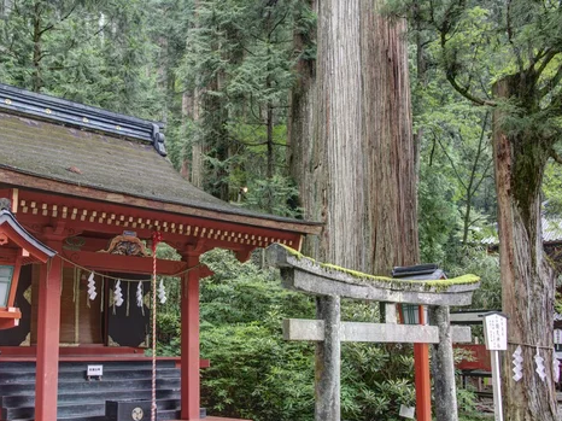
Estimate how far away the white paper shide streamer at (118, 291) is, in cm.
867.2
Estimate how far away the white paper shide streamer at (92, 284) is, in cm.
807.4
